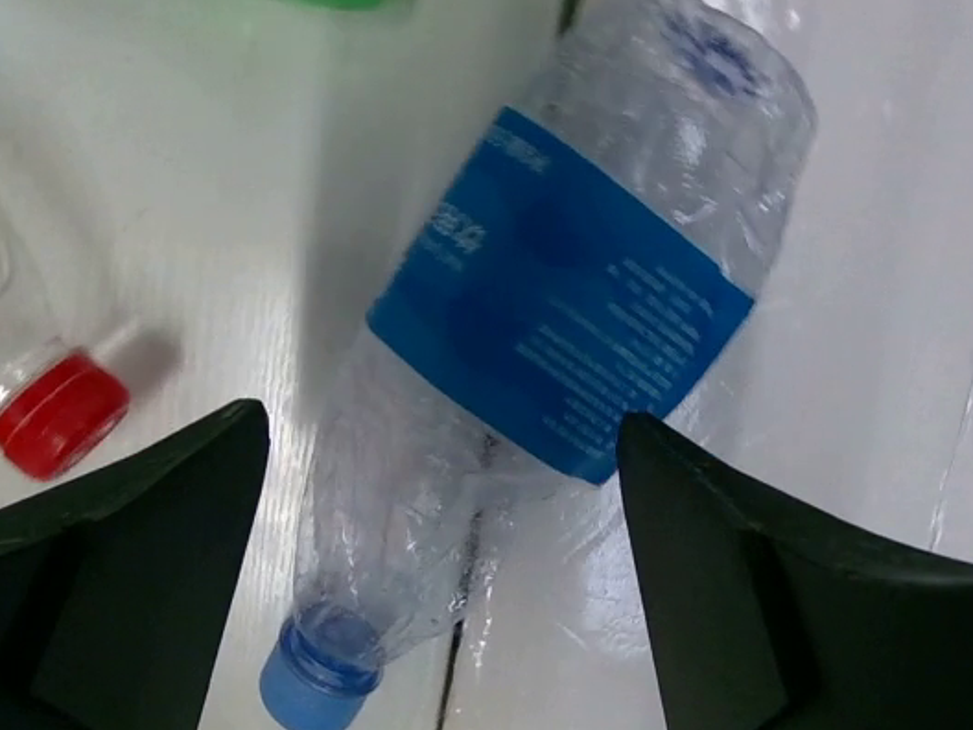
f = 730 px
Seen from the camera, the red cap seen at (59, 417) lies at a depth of 17.6 cm.
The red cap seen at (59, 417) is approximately 3.1 cm in width.
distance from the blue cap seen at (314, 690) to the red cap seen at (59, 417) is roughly 10.1 cm
